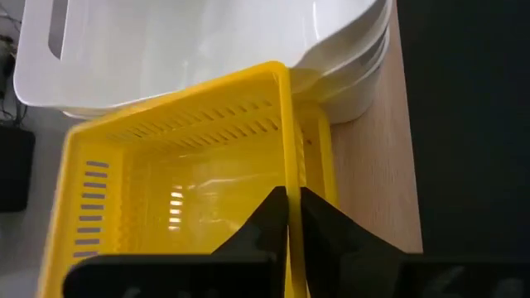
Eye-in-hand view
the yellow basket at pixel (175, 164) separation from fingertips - 4.9 inches
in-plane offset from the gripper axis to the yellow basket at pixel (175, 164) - left by 3.2 inches, down by 1.0 inches
